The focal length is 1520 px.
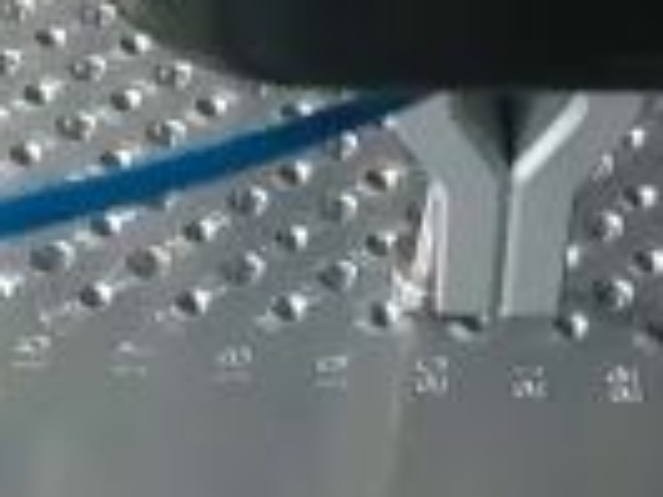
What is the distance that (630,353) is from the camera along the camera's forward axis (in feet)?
1.039

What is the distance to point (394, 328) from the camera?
12.43 inches

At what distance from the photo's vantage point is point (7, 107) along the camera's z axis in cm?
35.1

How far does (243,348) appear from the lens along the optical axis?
30.9cm

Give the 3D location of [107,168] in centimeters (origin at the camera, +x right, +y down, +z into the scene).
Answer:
(-4.9, -1.8, 33.9)

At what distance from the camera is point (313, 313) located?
0.317 meters

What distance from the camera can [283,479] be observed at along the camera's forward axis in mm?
289

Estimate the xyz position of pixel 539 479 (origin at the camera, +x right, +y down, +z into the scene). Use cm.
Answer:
(4.0, 4.4, 29.4)

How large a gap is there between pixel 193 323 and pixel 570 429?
0.259 feet

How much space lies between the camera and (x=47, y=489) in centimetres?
28.3

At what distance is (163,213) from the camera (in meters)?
0.332

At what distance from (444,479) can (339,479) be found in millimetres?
20

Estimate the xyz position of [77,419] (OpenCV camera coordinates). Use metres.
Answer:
(-0.048, 0.033, 0.295)

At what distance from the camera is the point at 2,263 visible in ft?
1.048
